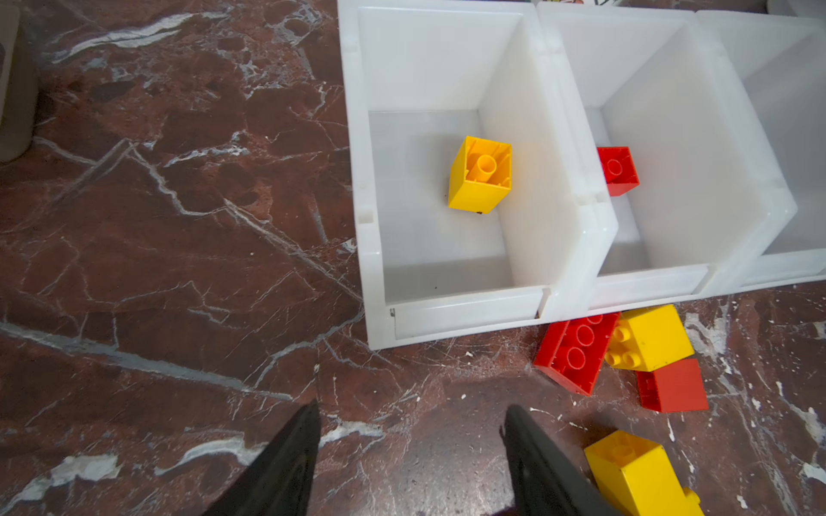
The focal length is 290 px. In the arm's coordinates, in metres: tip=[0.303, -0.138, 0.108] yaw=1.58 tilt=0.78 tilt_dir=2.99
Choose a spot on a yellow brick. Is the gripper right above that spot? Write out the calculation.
Yellow brick: at (480, 176)
Spot straight below the gripper: (387, 385)
Offset right in the image ~ 0.056 m
Offset up in the image ~ 0.121 m
Image right, in the arm's axes = (cos(yaw), sin(yaw)) = (cos(1.58), sin(1.58)) = (-0.009, 1.000)
Image up, in the arm's axes = (-sin(yaw), cos(yaw)) = (-1.000, -0.009)
Move = offset right * image right + offset up * image up = 0.056 * (-0.009, 1.000) + 0.121 * (-1.000, -0.009) = (-0.122, 0.055) m
New position = tip + move = (0.303, -0.138) + (-0.122, 0.055) = (0.181, -0.083) m
Length of the move = sqrt((-0.122)**2 + 0.055**2) = 0.134 m
Lined up (within 0.02 m)? 0.134 >= 0.02, so no
